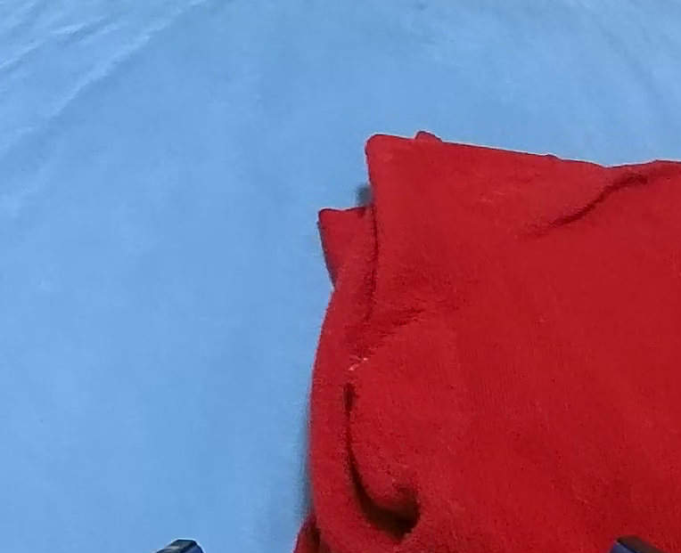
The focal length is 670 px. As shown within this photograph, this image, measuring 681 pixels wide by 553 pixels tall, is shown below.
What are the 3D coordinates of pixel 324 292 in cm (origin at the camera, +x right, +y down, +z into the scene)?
(-0.6, 0.6, 26.5)

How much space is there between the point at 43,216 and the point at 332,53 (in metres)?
0.23

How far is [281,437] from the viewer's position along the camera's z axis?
214mm

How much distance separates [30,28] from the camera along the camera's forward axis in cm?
43.9

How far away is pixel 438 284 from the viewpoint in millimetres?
223

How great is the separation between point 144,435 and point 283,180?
0.15 m

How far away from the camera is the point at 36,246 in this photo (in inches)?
10.67

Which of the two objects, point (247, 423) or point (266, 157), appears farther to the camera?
point (266, 157)

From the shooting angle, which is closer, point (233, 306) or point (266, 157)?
point (233, 306)

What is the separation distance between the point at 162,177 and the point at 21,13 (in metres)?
0.28

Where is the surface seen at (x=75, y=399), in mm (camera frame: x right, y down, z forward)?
(-94, 40, 216)

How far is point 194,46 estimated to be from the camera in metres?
0.42

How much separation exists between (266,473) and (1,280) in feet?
0.48

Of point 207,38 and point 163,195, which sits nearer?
point 163,195

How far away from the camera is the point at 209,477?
200mm

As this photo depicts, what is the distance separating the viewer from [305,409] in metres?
0.22

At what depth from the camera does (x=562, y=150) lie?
0.38 m
